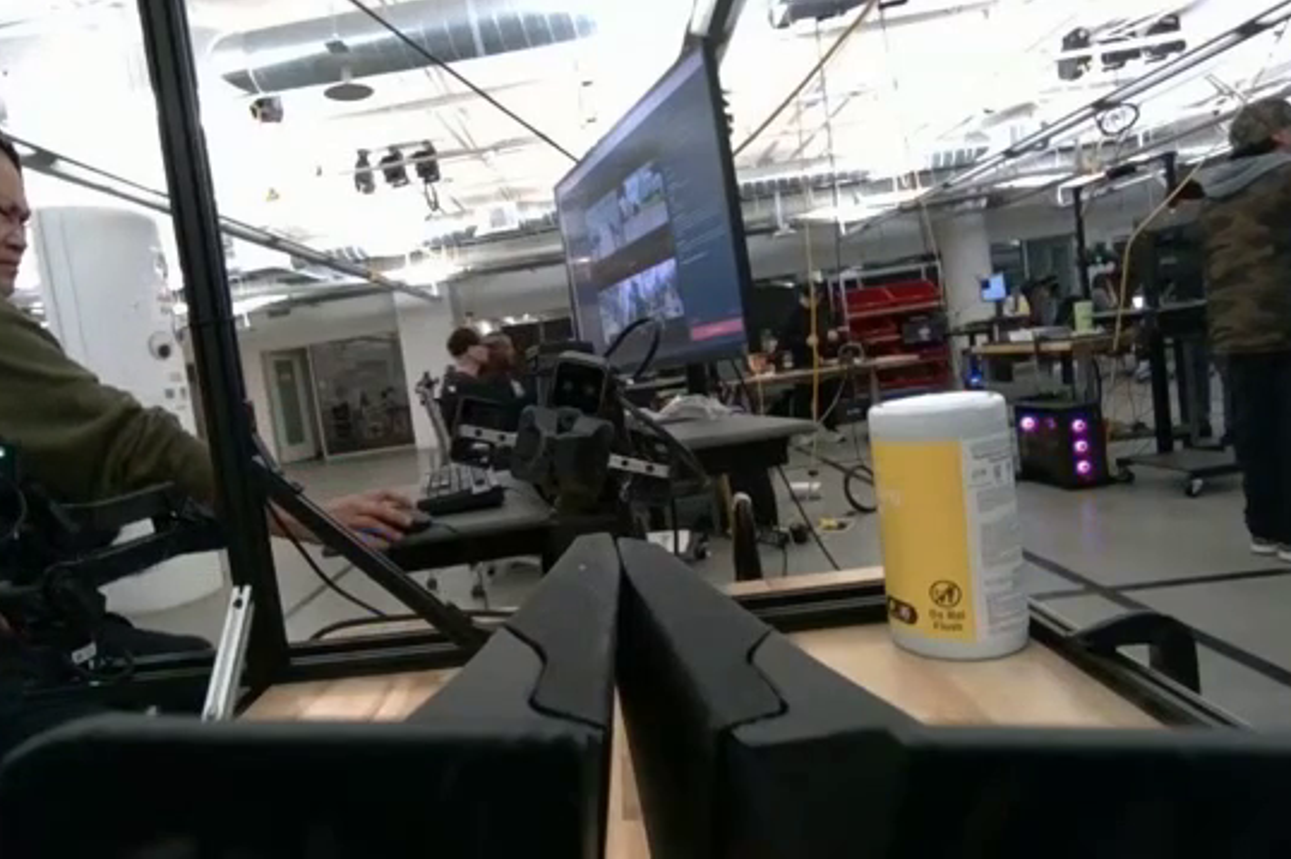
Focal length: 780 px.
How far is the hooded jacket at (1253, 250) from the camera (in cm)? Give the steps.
Real size ≈ 75.5 cm
Endpoints: (1253, 157), (1253, 351)
Apparent size = 351 - 157 = 194 px
Depth = focal length × real size / apparent size = 780 × 75.5 / 194 = 303.6 cm
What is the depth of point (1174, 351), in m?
4.009
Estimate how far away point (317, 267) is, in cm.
496.7
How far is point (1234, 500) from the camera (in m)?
3.634
